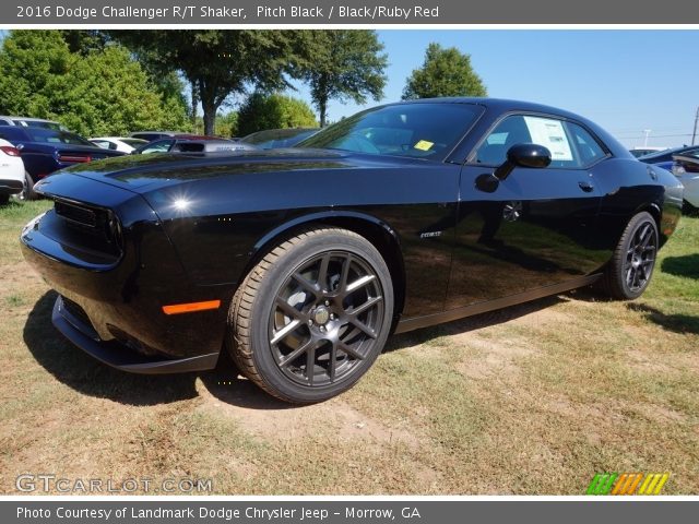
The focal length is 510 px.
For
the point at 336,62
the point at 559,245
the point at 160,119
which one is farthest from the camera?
the point at 336,62

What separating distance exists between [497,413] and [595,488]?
1.64ft

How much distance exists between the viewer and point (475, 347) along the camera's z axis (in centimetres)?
296

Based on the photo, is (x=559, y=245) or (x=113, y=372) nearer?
(x=113, y=372)

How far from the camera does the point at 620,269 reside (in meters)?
3.77

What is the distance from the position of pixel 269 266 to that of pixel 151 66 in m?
28.0

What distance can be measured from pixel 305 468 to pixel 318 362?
55 cm

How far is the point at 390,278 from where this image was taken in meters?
2.33

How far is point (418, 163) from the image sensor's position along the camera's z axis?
254cm

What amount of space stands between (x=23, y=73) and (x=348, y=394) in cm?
2226

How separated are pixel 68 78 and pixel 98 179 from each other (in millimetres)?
21358

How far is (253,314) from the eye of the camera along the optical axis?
1.96 m

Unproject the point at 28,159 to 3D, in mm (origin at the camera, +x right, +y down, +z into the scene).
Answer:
(-4955, -1579, 7914)

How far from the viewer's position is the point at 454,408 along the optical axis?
89.0 inches

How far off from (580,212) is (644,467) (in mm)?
1658

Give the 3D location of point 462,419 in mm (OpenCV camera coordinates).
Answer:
(481, 672, 2180)

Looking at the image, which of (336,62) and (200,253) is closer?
(200,253)

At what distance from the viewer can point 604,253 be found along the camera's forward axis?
3545 millimetres

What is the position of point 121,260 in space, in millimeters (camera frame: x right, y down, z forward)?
(-790, -6, 1776)

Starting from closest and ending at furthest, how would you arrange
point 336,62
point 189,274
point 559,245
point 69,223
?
point 189,274
point 69,223
point 559,245
point 336,62

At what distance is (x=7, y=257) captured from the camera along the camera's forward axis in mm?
4320

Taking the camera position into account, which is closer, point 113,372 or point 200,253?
point 200,253

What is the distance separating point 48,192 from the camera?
2201 millimetres
